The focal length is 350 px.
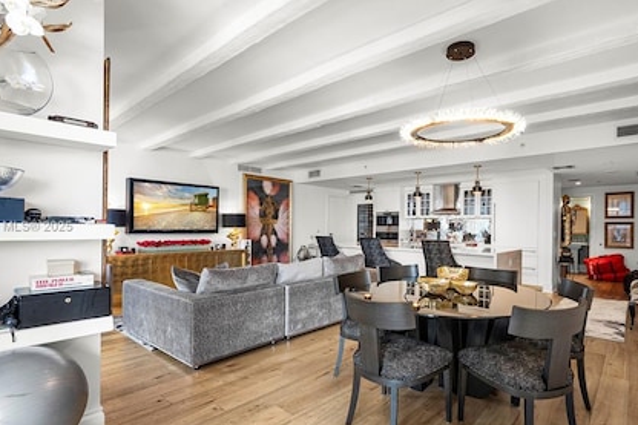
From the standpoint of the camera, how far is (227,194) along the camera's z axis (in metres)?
8.07

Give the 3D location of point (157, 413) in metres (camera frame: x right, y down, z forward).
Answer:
(-1.03, 1.34, 2.41)

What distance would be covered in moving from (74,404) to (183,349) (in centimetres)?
165

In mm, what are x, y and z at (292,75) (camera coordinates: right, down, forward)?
(-214, -1334, 3545)

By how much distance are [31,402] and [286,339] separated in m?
2.52

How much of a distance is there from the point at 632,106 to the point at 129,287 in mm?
5732

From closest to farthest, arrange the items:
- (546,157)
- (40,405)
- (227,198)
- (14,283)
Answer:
(40,405)
(14,283)
(546,157)
(227,198)

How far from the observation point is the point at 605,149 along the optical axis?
4.24m

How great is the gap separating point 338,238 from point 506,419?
27.0ft

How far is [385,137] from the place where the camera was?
571 centimetres

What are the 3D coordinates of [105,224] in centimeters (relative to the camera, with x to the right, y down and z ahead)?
(-110, 7, 201)

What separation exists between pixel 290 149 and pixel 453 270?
410cm

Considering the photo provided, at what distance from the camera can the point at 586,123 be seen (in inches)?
163

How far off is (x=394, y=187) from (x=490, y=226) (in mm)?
2605

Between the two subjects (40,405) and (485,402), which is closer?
(40,405)

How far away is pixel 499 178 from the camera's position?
6724mm

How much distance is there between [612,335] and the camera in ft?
11.3

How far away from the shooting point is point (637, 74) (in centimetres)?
266

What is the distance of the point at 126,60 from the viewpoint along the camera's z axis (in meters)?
3.52

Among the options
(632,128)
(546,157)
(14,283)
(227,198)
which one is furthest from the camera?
(227,198)

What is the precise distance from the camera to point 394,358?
1988 mm

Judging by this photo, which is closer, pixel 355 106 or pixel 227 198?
pixel 355 106
